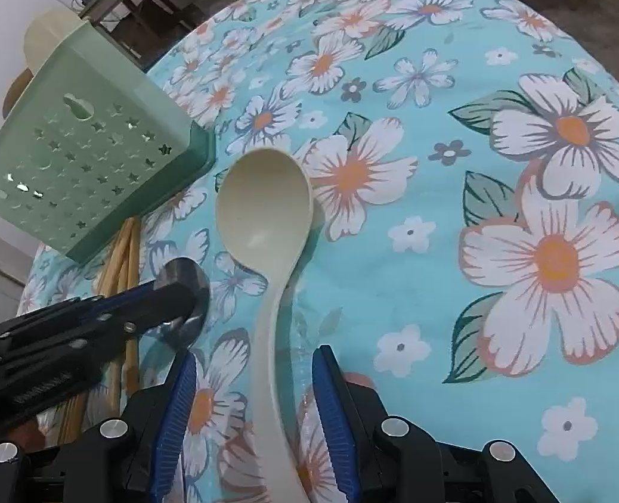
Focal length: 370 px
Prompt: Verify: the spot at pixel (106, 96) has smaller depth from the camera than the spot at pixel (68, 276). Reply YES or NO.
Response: YES.

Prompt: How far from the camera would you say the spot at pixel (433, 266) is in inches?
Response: ~5.0 inches.

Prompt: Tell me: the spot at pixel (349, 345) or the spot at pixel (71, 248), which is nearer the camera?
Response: The spot at pixel (349, 345).

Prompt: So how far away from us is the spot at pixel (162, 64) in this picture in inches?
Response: ~17.5 inches.

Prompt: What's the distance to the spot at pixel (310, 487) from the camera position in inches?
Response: ~4.2 inches.

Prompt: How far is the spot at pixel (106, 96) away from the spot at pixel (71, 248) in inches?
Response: ~6.4 inches.

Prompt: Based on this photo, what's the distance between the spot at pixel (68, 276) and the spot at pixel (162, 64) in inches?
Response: ~13.0 inches.

